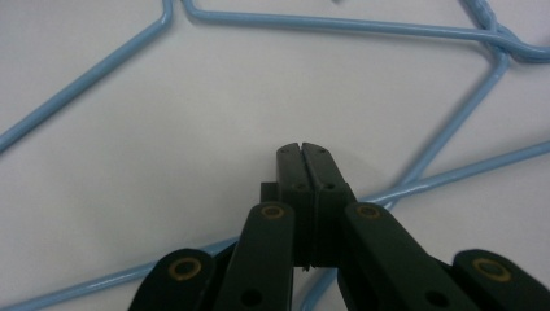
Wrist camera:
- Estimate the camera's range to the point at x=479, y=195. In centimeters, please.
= 11.0
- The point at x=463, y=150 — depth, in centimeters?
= 11.4
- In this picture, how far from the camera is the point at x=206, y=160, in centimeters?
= 11.6
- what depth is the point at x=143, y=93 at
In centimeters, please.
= 12.2
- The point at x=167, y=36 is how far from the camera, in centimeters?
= 12.7
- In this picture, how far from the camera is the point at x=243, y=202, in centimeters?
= 11.2
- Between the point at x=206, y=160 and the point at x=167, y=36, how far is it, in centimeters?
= 6.1
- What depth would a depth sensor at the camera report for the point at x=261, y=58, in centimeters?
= 12.4
